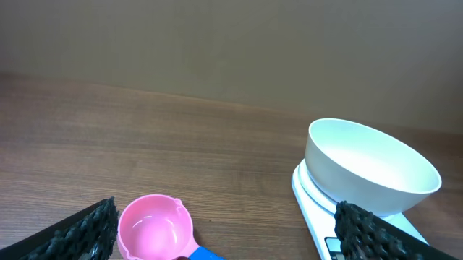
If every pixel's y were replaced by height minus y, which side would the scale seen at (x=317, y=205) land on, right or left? right
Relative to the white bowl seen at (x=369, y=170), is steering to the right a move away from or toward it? toward
